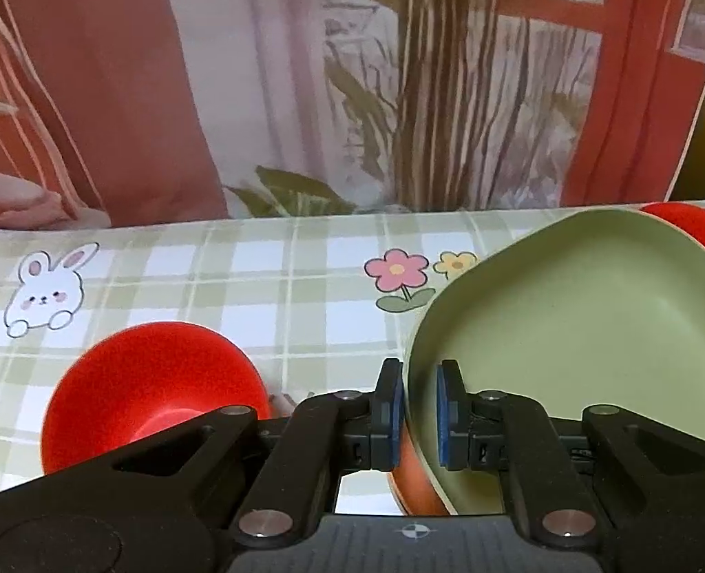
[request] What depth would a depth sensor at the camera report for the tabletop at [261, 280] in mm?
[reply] 325 millimeters
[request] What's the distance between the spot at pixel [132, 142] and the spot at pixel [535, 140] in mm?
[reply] 296 millimeters
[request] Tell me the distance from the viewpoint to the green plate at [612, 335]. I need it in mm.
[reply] 179 millimeters
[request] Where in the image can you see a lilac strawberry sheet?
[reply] no lilac strawberry sheet visible
